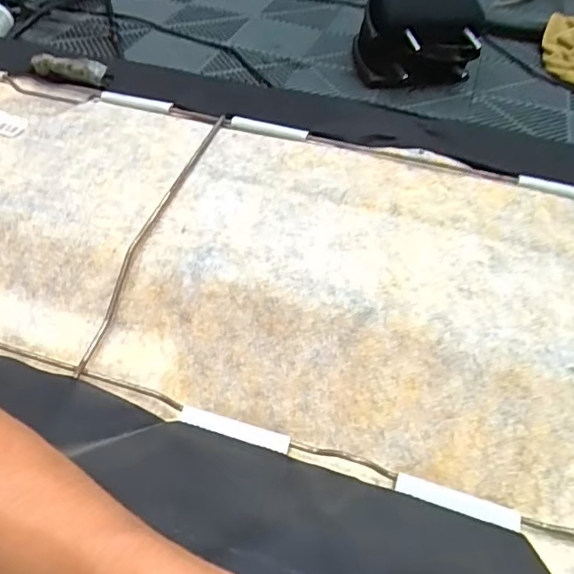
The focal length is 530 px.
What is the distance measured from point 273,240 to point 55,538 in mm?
259

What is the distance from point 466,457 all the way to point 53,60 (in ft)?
1.87

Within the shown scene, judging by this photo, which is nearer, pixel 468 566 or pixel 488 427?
pixel 468 566

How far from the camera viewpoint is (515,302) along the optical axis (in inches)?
15.48

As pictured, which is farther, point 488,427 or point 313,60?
point 313,60

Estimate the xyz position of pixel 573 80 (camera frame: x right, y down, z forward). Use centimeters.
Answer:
(63.9, -46.2, 126.3)

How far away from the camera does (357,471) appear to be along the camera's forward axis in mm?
358

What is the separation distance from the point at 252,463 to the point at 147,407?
0.280 ft

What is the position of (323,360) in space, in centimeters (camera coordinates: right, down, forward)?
(2.5, 5.2, 37.2)

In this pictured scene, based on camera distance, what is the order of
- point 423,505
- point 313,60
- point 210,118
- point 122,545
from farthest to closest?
1. point 313,60
2. point 210,118
3. point 423,505
4. point 122,545

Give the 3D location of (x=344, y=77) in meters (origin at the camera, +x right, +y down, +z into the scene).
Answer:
(0.131, -0.483, 1.261)

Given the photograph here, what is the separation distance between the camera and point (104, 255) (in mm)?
401

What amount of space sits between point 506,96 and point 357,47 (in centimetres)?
34.3

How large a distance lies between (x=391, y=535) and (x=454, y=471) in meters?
0.07

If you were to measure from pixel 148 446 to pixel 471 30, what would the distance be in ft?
3.65

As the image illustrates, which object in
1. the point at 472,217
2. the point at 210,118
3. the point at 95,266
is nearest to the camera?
the point at 95,266

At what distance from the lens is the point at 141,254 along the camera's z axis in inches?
15.90

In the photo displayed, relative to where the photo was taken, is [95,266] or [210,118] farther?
[210,118]

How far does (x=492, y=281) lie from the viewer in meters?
0.40

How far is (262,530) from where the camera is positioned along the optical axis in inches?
11.57

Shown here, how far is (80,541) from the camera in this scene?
218mm

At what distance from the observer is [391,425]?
0.36m

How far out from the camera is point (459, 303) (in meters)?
0.39
